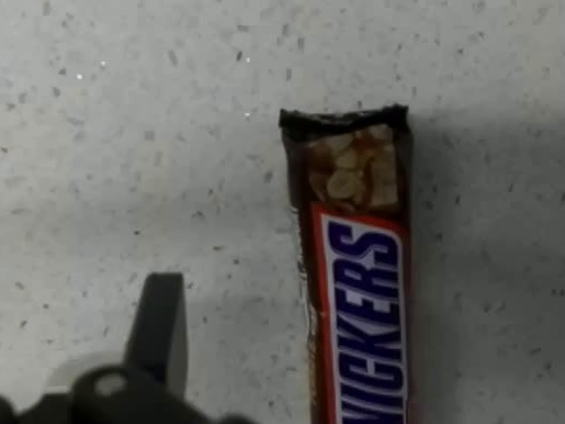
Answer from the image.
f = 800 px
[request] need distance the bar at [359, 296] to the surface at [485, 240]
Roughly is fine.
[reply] 2 inches
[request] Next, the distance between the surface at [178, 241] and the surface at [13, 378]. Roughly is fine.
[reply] 3 inches
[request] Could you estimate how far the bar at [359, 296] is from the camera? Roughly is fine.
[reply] 8 inches
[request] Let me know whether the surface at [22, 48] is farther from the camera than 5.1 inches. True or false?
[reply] true
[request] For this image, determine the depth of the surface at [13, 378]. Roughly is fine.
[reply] 9 inches
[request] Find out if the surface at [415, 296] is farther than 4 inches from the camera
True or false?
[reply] true
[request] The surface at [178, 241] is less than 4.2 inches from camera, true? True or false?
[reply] false
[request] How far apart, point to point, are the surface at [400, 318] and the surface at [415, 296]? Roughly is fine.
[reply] 1 inch
